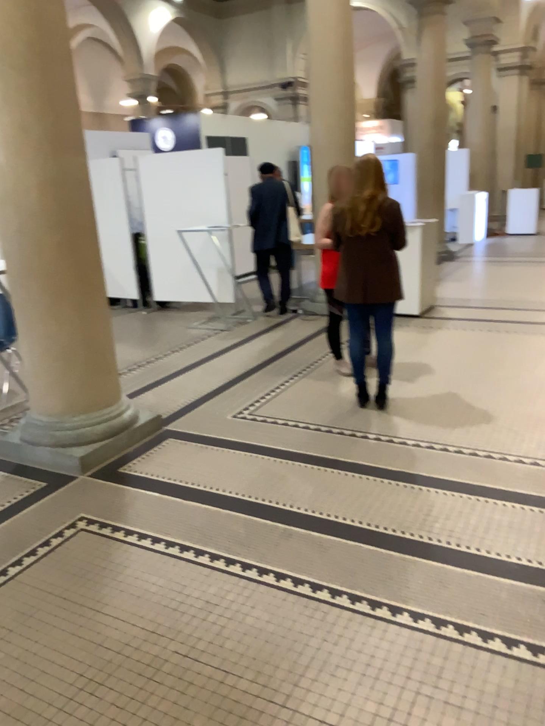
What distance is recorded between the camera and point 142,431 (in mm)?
3914

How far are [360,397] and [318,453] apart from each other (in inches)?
33.3

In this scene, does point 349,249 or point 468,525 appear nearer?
point 468,525

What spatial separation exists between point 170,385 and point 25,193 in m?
1.98

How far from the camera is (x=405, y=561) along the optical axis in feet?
8.25

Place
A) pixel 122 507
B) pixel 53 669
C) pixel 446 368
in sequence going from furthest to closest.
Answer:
pixel 446 368 → pixel 122 507 → pixel 53 669

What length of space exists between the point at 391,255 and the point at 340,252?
33cm

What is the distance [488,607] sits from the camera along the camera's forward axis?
2.22m

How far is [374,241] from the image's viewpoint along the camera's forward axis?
3807mm

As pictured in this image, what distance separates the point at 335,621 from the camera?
2209 mm

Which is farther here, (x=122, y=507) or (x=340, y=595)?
(x=122, y=507)

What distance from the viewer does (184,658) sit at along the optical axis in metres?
2.07

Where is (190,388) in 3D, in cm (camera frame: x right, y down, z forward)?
(-65, 22, 474)

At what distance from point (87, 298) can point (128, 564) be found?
159 centimetres

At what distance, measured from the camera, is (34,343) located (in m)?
3.46

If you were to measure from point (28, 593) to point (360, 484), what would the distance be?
163cm

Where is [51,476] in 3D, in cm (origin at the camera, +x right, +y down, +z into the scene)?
(-126, 65, 345)

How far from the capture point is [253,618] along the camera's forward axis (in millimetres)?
2248

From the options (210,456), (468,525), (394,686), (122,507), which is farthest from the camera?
(210,456)

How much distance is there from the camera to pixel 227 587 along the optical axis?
2430mm

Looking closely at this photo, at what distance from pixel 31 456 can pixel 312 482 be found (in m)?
1.68

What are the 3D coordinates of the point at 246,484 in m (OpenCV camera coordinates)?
(-0.14, 0.66, 3.24)

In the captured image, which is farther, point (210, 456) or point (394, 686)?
point (210, 456)
